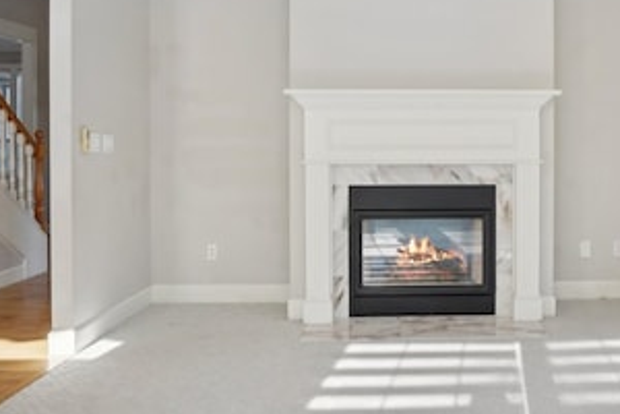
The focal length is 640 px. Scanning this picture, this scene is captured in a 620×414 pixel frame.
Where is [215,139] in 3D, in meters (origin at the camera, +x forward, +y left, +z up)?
(4.83, 0.65, 0.50)

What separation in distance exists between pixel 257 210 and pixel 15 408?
2073mm

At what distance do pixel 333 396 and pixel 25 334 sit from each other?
85.5 inches

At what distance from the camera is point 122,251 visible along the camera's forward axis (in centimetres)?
450

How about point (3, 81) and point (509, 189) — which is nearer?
point (509, 189)

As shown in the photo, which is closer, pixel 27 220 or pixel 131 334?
pixel 131 334

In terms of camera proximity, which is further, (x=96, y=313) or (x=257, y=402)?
(x=96, y=313)

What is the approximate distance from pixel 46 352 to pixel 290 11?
2.44 meters

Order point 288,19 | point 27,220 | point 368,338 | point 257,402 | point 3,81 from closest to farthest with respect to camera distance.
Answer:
point 257,402 < point 368,338 < point 288,19 < point 27,220 < point 3,81

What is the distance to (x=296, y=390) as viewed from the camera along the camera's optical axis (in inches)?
124

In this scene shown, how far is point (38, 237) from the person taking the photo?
241 inches

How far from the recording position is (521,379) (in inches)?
121

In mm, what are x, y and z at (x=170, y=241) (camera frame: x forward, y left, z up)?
(4948, 960, -226)

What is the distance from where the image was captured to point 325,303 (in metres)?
4.22

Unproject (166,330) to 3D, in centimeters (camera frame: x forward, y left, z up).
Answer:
(426, 84, -73)

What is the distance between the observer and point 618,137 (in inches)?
172

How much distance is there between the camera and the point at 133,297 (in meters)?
4.68

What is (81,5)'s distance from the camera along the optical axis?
3783 millimetres

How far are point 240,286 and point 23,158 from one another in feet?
7.77

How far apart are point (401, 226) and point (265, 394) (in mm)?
1586

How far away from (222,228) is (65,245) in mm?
1266

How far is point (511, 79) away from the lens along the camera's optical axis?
13.4ft

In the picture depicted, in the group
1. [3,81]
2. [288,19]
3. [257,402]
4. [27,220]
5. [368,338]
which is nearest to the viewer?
[257,402]
